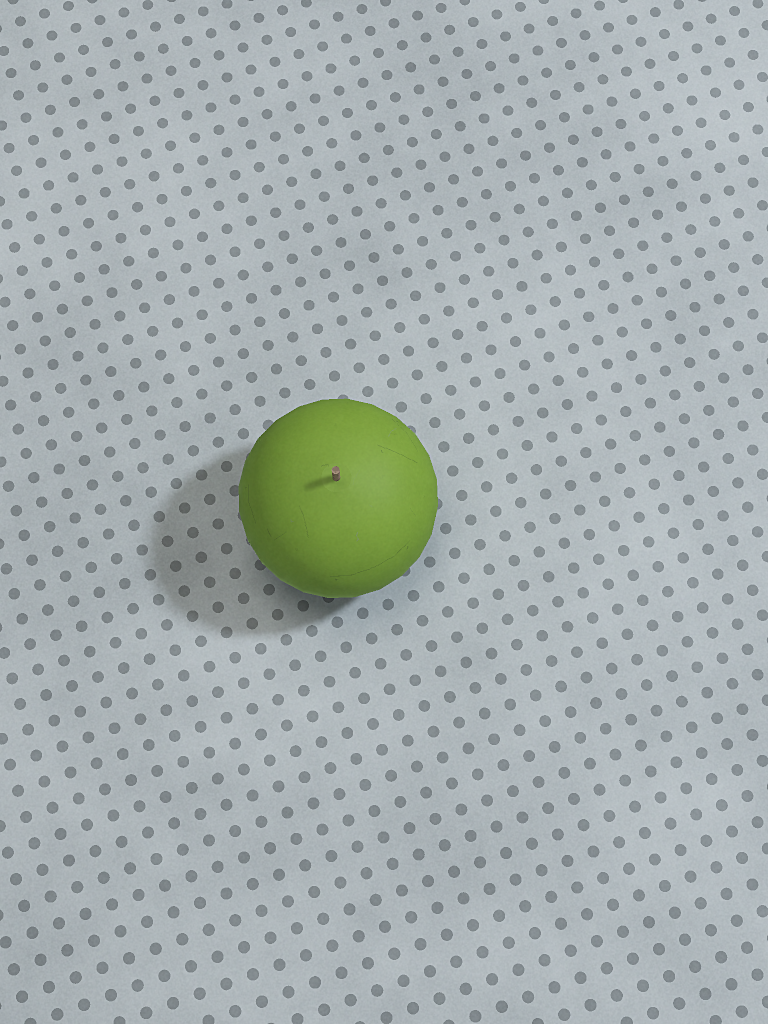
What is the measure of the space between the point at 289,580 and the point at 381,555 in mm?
34

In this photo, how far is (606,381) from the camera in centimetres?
65.7

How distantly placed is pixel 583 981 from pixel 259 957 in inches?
4.23

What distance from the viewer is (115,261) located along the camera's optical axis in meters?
0.666

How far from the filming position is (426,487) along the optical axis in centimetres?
60.2

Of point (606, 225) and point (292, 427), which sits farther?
point (606, 225)

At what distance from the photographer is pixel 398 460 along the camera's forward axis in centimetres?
59.4

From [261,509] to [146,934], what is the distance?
0.148 meters

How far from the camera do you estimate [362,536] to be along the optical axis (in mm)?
588

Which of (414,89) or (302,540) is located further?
(414,89)

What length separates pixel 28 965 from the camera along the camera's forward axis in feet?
2.019

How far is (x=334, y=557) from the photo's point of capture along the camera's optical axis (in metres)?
0.591

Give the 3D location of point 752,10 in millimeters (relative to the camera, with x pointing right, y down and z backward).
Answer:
(136, -185, -687)

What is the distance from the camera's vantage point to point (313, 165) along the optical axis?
0.674 metres

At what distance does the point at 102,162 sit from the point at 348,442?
0.161m

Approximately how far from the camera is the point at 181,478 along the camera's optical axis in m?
0.650

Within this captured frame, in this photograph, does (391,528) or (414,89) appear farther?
(414,89)

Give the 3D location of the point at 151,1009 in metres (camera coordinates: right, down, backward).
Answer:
(-0.077, 0.164, -0.612)

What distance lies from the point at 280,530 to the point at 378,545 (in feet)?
0.104

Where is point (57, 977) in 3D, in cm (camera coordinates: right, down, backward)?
(-10.8, 15.4, -61.4)

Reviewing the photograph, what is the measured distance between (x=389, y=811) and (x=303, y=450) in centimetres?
12.8
